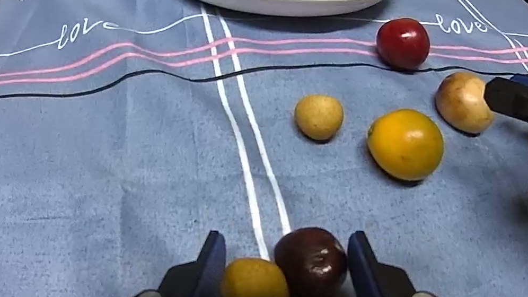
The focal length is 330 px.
the small yellow fruit at pixel (318,115) physical width = 2.7 cm
depth reading for the white oval plate = 22.1 cm
camera range to the small yellow fruit at pixel (318,115) = 17.4 cm
